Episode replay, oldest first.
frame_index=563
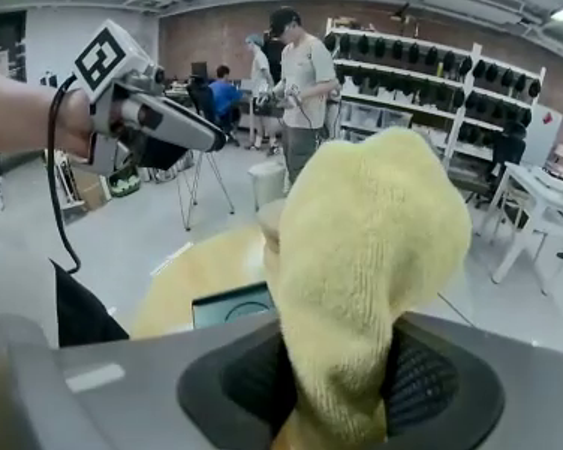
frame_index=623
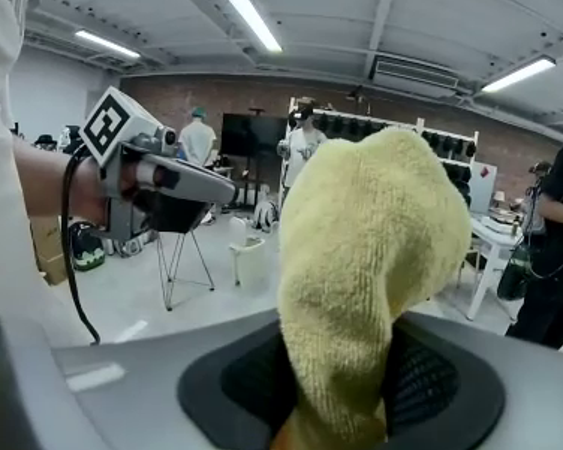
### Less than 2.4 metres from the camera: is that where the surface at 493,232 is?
Yes

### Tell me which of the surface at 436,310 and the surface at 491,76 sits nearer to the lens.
surface at 436,310

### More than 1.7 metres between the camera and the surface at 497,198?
Yes

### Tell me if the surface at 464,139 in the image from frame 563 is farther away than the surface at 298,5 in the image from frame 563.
No

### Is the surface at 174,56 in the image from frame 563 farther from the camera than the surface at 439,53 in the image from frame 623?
Yes

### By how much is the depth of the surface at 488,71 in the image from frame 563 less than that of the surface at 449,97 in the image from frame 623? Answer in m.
1.18

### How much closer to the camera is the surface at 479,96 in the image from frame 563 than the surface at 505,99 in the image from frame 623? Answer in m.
0.56

